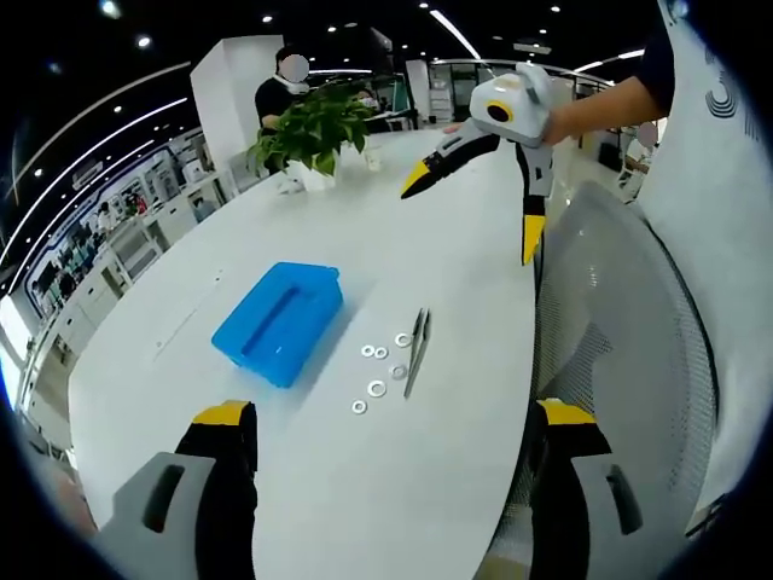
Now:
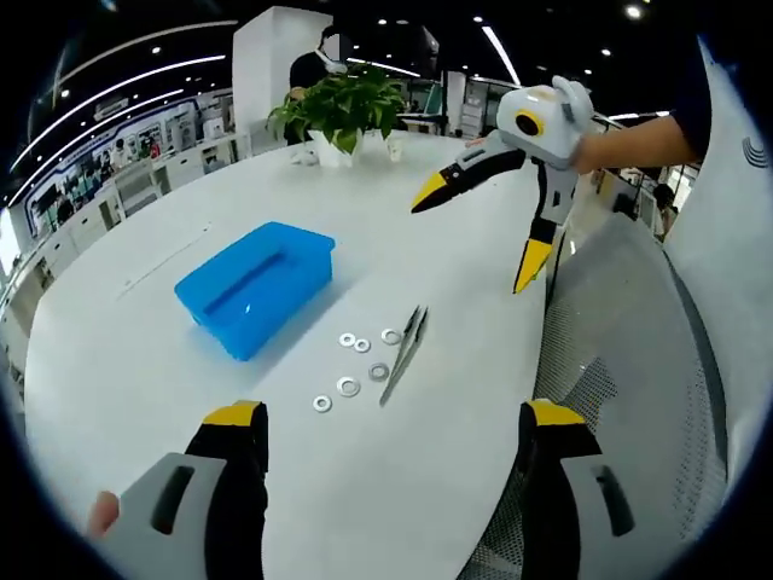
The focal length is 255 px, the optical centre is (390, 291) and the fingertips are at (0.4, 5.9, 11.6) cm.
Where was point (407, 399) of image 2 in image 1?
[426, 391]
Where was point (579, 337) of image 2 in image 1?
[571, 301]
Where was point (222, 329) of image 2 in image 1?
[263, 365]
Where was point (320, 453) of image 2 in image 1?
[364, 447]
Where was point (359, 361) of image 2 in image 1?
[381, 366]
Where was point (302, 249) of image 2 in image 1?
[311, 282]
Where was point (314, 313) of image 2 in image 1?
[336, 334]
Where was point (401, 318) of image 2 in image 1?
[409, 323]
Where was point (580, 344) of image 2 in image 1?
[573, 309]
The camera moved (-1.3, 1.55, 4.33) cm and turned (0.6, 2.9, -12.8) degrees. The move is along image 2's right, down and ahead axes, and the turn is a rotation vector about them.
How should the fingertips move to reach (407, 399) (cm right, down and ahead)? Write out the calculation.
In image 1: (426, 391)
Lens distortion: small
Corrected for the turn = (426, 391) rotated by (-0.6, -2.9, 12.8) degrees = (390, 398)
Shift in x = 390 - 407 = -17 px
Pixels from centre = 390 - 390 = 0 px
Depth = (focal length · move right - pixels from centre · move ahead) / shift = (255 · (-1.3) - 0 · 4.33) / (-17) = (-331.5 - 0) / (-17) = -331.5 / (-17) = 19.5 cm
Right of the camera ≈ 1.3 cm
Down from the camera ≈ 8.8 cm
Offset = (right, down, depth) - fingertips = (1.3, 8.8, 19.5) - (0.4, 5.9, 11.6) = (0.9, 2.9, 7.9) cm
Would the fingertips close on that exact spot? no
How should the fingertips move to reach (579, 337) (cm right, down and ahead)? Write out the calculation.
In image 1: (571, 301)
Lens distortion: too large to triangulate
Depth ≈ 24.5 cm
Right of the camera ≈ 23.0 cm
Down from the camera ≈ 5.6 cm
Offset = (right, down, depth) - fingertips = (23.0, 5.6, 24.5) - (0.4, 5.9, 11.6) = (22.6, -0.3, 12.9) cm
Would the fingertips close on that exact spot? no
